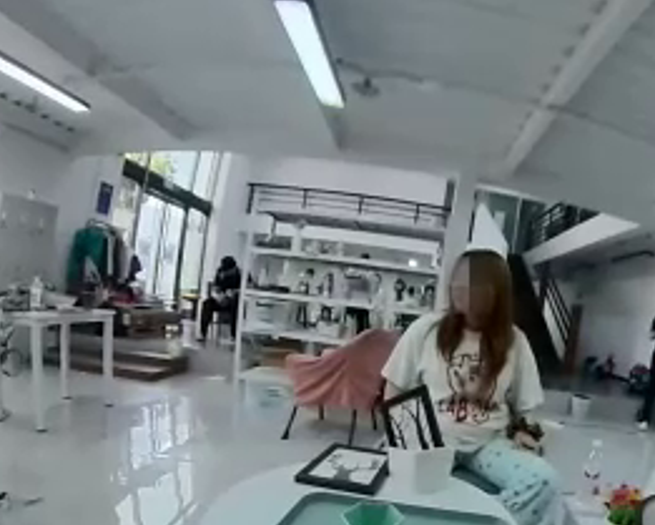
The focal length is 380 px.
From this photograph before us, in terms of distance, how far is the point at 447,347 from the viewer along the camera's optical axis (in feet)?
3.92

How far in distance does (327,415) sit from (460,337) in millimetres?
2305

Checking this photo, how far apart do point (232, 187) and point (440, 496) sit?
5669 mm

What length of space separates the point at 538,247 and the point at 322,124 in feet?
10.95

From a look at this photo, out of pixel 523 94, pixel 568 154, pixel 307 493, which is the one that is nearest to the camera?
pixel 307 493

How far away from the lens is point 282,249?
13.243ft

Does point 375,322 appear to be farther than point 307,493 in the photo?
Yes

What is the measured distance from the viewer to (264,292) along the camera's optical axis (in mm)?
3826

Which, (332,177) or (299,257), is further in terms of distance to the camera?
(332,177)

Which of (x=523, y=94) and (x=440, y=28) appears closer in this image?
(x=440, y=28)

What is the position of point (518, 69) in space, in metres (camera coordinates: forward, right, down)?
(2.568, 1.246, -1.507)

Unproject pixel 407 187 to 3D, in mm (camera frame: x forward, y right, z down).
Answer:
(5124, 1002, -1012)

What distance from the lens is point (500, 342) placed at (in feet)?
3.72

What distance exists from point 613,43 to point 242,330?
365.1cm

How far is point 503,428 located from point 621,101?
108.86 inches

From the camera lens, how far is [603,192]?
3.72 m

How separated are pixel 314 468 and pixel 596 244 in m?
5.29

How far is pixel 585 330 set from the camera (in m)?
4.68

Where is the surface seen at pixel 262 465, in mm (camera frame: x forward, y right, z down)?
(2145, -455, 1151)

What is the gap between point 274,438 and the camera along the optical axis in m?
2.60

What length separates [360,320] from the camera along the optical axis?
3.98 metres

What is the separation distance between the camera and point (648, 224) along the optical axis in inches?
142.04

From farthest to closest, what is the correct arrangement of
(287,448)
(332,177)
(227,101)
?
(332,177), (227,101), (287,448)
